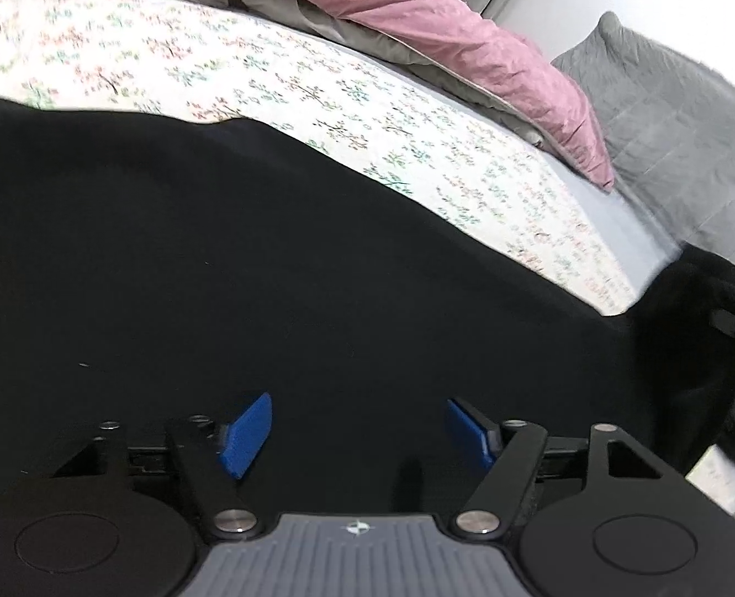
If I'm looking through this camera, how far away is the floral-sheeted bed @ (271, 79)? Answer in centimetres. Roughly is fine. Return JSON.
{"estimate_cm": 34}
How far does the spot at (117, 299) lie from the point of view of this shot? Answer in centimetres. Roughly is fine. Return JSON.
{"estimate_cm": 13}
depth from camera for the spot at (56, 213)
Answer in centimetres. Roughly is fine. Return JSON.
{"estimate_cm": 13}
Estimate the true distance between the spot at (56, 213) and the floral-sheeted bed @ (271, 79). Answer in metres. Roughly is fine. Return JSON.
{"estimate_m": 0.27}
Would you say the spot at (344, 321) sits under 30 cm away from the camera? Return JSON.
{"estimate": true}
